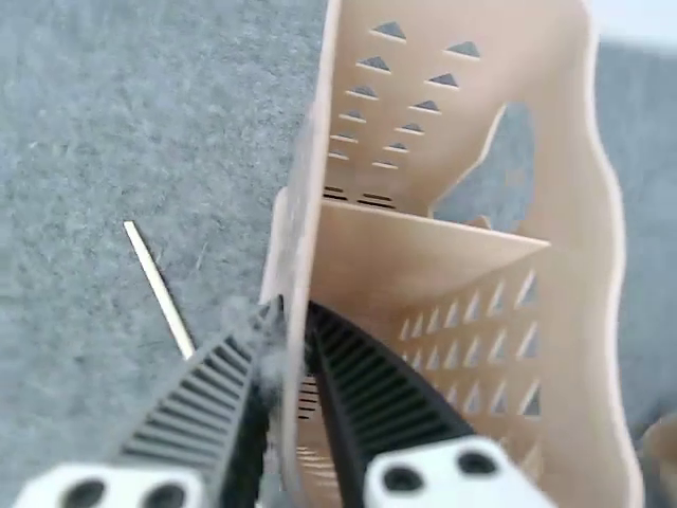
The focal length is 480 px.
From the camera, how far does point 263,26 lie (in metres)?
0.272

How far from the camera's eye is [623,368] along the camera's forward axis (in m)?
0.288

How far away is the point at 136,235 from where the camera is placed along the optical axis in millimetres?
231

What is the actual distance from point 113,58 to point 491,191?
0.223 metres

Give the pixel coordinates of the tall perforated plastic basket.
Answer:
[444, 275]

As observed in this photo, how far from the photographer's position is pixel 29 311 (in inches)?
8.34

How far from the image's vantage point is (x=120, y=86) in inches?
9.53

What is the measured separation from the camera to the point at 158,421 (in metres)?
0.089

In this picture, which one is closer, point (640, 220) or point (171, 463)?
point (171, 463)

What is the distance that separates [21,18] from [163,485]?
10.06 inches

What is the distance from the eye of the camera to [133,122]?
240mm

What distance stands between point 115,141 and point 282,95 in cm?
9.0

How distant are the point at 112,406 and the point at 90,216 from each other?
0.088 metres

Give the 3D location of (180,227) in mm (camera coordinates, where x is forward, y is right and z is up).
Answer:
(236, -73, 12)

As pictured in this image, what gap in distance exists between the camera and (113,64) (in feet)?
0.799

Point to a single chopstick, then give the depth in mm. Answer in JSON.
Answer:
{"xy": [160, 287], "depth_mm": 232}

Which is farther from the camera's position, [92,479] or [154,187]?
[154,187]

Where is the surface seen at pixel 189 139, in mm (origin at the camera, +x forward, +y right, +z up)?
(246, -71, 57)

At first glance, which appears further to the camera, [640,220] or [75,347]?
[640,220]
